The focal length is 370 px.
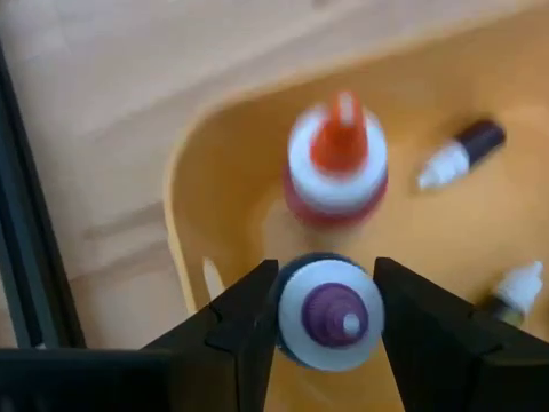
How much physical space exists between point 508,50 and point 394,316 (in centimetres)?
13.0

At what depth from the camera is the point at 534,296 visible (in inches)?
6.43

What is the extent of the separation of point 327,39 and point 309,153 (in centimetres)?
14.7

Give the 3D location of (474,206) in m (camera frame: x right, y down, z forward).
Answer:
(0.103, 0.000, 0.187)

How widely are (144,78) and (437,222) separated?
0.593ft

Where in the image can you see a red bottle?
[337,163]

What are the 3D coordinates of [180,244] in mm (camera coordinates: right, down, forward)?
(-30, 12, 118)

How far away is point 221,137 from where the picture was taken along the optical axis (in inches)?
5.41

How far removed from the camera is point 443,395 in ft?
0.209

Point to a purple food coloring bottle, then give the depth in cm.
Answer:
(329, 311), 8.2 cm

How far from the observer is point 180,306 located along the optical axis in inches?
7.44

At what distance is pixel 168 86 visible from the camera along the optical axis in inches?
8.41

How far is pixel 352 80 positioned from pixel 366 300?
84 mm

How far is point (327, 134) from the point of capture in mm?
86

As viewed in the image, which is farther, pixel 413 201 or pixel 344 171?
pixel 413 201

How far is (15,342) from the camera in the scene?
0.191 meters

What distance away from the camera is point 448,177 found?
0.180 metres

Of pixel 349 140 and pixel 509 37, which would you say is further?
pixel 509 37

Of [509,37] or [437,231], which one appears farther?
[437,231]
